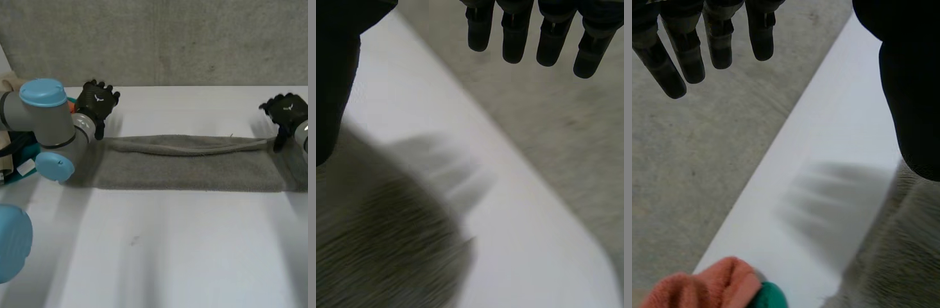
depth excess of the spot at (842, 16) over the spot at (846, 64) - 0.144 metres
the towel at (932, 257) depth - 0.150 metres
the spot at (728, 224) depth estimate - 0.451 metres
